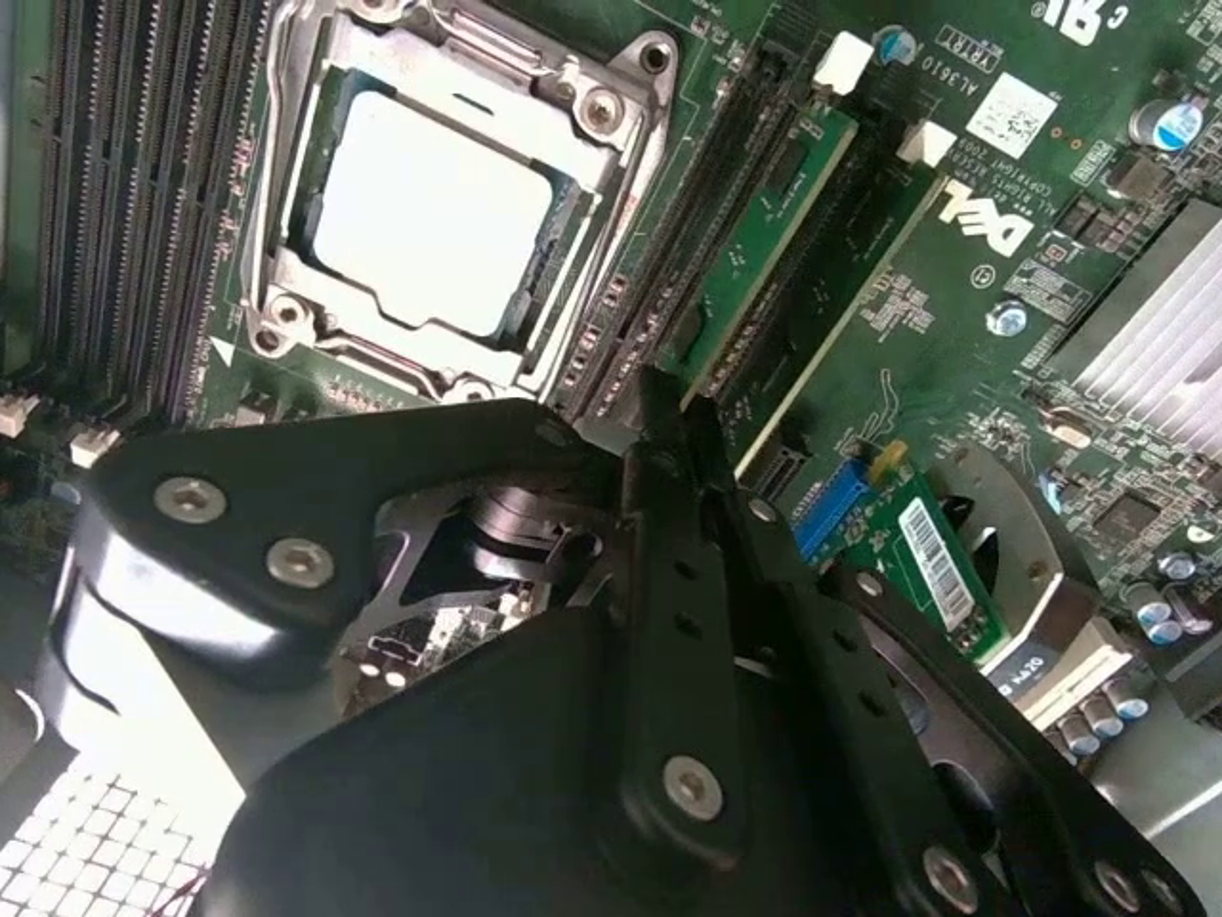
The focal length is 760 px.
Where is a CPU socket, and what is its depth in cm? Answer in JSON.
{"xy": [461, 167], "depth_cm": 15.1}
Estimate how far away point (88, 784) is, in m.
0.197
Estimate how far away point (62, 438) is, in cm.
18.4
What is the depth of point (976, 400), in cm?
17.6
